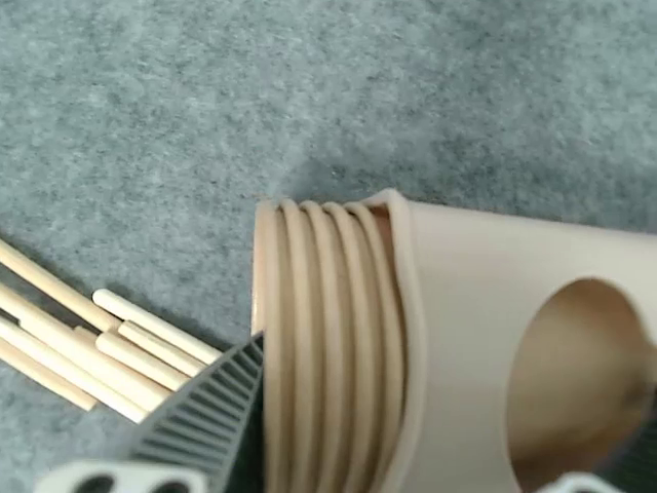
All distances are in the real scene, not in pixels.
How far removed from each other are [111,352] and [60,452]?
0.131 feet

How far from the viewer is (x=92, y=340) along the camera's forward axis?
0.477 feet

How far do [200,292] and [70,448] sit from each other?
0.064 metres

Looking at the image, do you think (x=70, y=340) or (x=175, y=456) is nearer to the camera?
(x=175, y=456)

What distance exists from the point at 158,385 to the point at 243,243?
0.171 ft

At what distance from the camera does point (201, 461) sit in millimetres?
79

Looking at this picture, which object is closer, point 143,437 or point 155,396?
point 143,437

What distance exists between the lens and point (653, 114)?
0.165 meters

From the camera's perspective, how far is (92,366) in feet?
0.472

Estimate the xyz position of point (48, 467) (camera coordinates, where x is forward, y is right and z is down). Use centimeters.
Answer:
(15.2, -8.7, 7.4)

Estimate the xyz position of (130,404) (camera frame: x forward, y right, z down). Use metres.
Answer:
(0.147, -0.058, 0.051)

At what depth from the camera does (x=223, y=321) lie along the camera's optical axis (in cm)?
16.2

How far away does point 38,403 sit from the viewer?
0.148 m

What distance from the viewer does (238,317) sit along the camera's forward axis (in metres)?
0.163

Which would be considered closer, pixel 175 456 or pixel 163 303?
pixel 175 456

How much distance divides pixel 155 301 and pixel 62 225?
0.038 meters

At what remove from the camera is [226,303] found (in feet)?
0.529

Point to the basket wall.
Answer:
(493,309)
